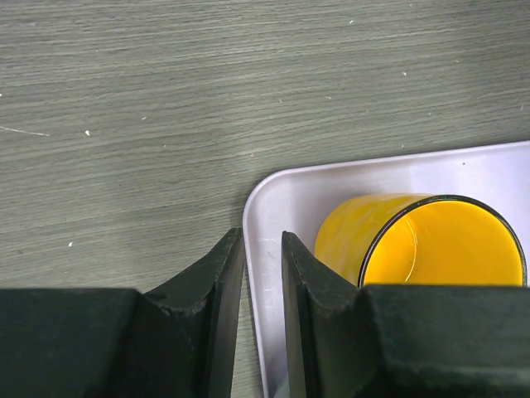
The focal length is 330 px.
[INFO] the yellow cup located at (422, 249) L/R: Right
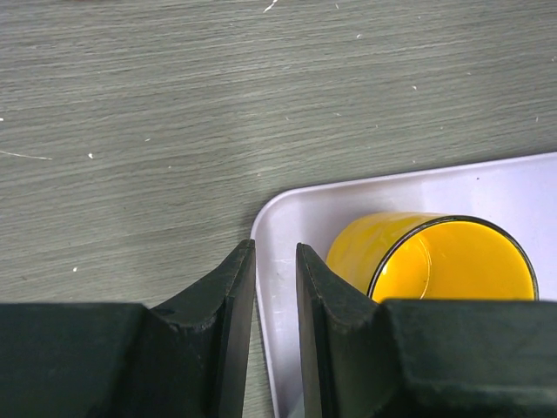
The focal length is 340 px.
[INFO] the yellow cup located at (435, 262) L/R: Right
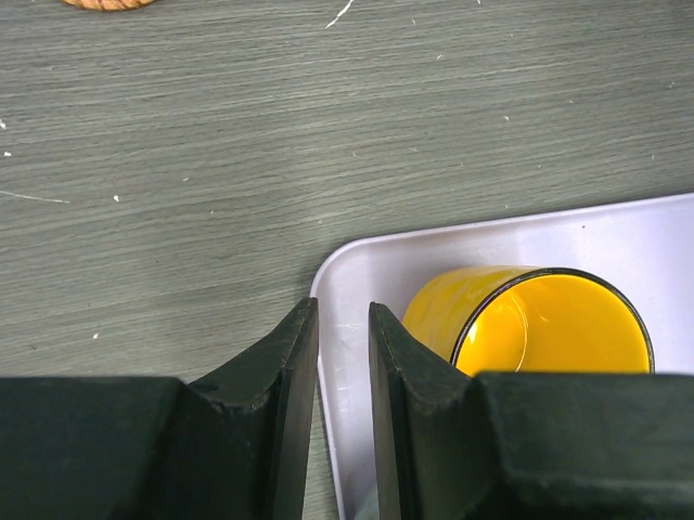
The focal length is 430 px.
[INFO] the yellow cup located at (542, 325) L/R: Right
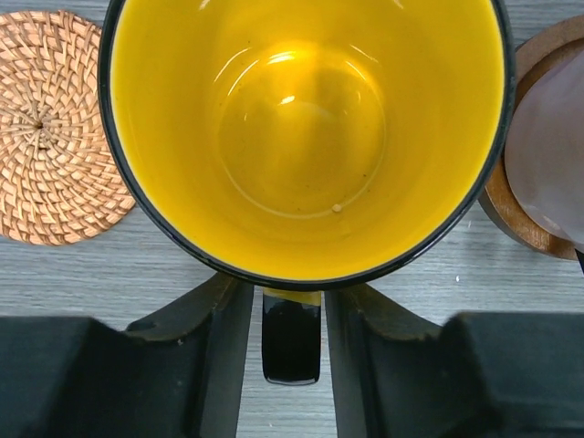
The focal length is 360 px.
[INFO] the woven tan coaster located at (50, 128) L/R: Left
